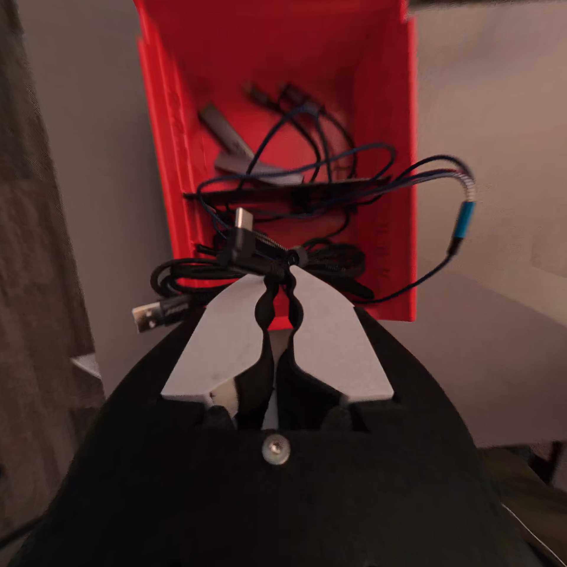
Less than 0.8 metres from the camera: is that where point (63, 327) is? No
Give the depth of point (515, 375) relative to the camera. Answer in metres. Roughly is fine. 0.34 metres
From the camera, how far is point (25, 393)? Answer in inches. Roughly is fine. 44 inches
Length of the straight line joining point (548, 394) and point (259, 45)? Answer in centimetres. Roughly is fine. 58 centimetres
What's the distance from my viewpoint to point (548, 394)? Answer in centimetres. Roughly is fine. 35 centimetres
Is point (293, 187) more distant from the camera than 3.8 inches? Yes
